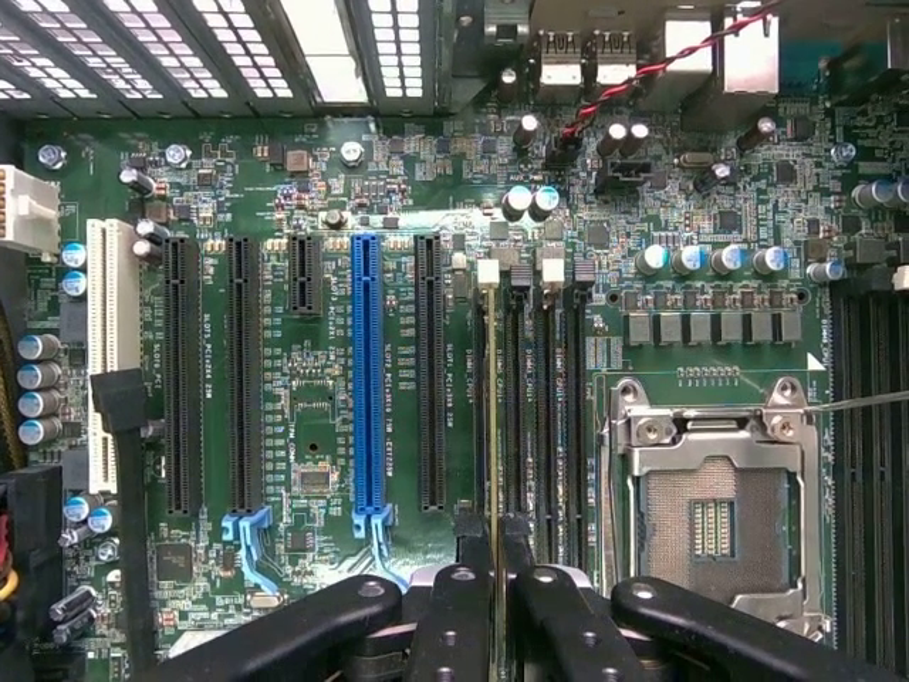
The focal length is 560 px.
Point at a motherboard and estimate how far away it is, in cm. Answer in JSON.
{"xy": [402, 326], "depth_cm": 19.0}
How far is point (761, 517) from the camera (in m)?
0.19
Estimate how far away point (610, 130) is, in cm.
18.1
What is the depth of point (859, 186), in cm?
19.3
